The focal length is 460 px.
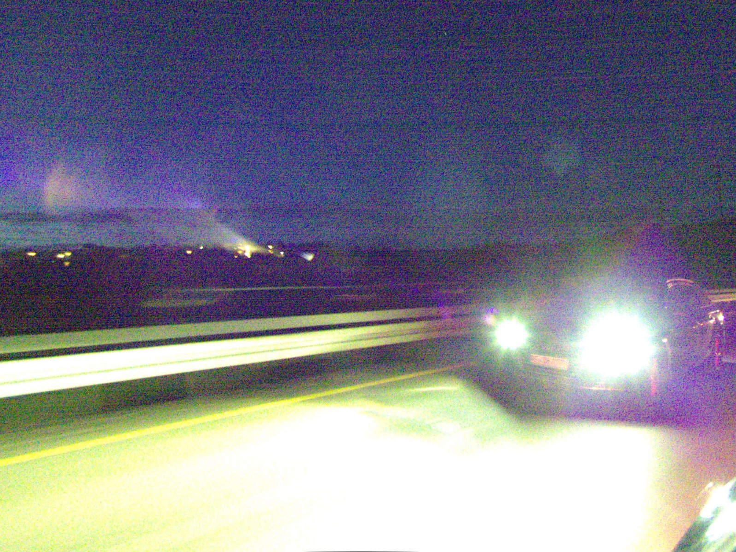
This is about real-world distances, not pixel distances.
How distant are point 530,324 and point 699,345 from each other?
91.3 inches

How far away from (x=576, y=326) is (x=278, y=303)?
14.6m

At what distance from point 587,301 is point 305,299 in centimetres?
1248

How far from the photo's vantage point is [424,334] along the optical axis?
25.4ft

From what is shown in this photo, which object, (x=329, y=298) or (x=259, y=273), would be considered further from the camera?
(x=259, y=273)

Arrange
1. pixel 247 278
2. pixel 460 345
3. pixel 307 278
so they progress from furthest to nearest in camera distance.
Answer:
pixel 247 278 → pixel 307 278 → pixel 460 345

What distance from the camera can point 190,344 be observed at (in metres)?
7.03

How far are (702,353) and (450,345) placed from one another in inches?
215

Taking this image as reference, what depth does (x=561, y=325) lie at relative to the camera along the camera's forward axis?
228 inches

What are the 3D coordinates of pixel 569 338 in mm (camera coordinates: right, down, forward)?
(2444, 731, 5588)

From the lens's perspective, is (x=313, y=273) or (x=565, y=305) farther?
(x=313, y=273)

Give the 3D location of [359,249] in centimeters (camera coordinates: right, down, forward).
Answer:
(-34, -103, 1810)

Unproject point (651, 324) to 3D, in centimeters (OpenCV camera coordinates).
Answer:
(338, 56, 551)

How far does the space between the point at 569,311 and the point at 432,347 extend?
449 centimetres

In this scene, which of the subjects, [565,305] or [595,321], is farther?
[565,305]

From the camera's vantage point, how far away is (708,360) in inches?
285

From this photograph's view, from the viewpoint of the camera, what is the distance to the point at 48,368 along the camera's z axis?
1229 cm

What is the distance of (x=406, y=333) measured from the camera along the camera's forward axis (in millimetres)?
7548

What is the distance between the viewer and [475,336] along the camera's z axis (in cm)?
1021

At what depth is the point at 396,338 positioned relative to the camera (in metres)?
7.32

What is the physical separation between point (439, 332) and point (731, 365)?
467 centimetres

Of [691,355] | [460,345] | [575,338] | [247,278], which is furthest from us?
[247,278]

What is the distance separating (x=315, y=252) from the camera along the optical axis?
21.3 metres
